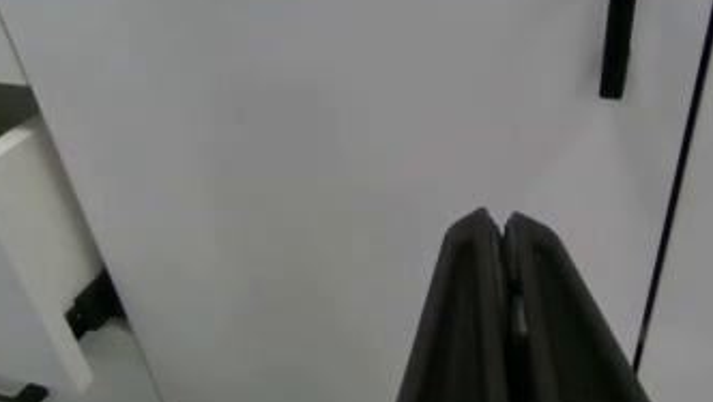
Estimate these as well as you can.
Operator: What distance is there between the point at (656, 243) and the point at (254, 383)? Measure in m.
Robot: about 0.348 m
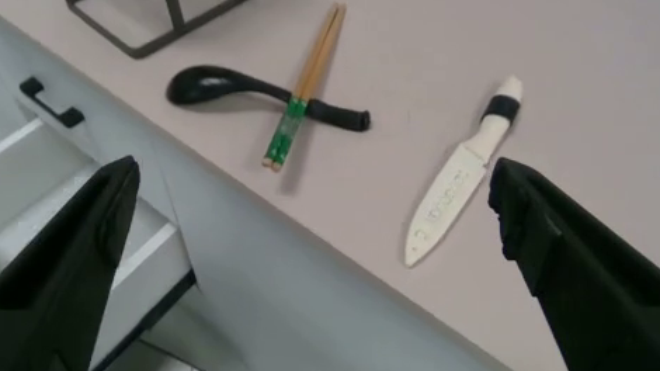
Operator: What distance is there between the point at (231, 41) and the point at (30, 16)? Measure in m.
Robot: about 0.197 m
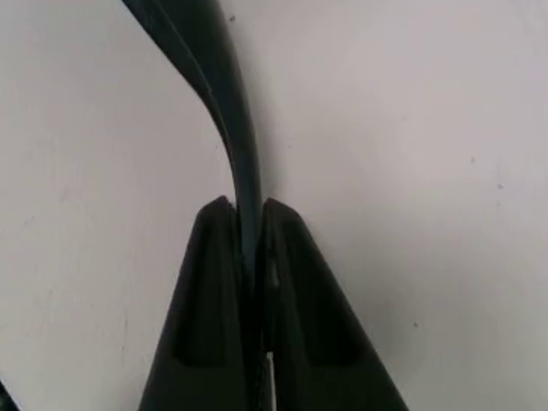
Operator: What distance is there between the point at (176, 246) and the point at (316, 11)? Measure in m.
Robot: about 0.070 m
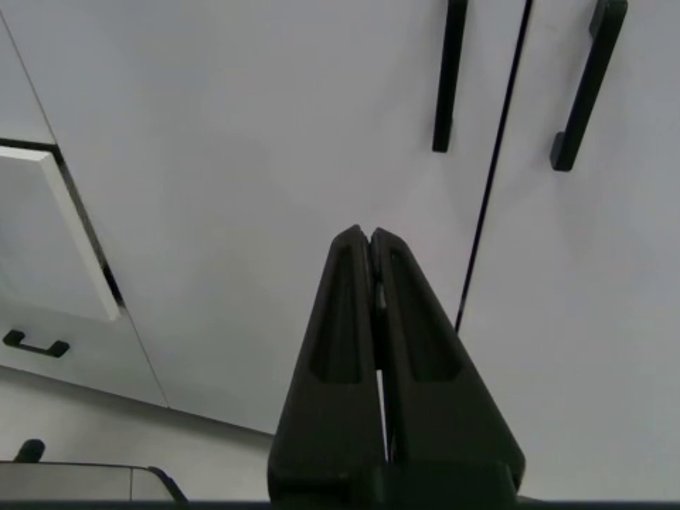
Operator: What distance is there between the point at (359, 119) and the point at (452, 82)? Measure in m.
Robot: about 0.079 m
